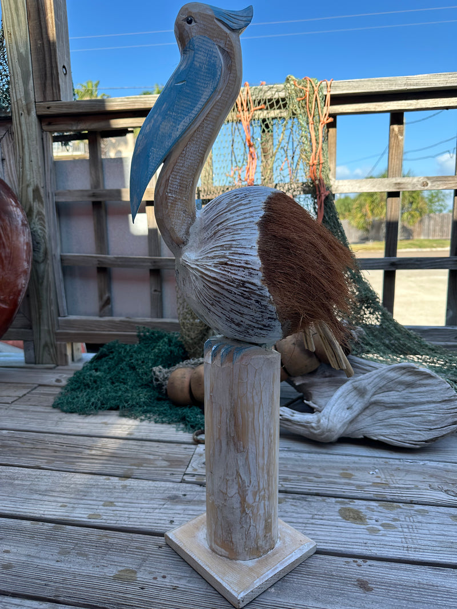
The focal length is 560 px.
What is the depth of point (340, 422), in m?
0.780
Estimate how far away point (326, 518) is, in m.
0.633
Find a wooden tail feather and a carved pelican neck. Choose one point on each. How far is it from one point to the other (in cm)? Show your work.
Wooden tail feather: pixel (332, 349), depth ≈ 61.6 cm
Carved pelican neck: pixel (194, 152), depth ≈ 53.3 cm
Difference across the image ≈ 24.4 cm
Depth difference = 61.6 − 53.3 = 8.3 cm
Total distance = √(difference across the image² + depth difference²) = √(24.4² + 8.3²) = 25.8 cm
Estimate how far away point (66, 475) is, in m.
0.729
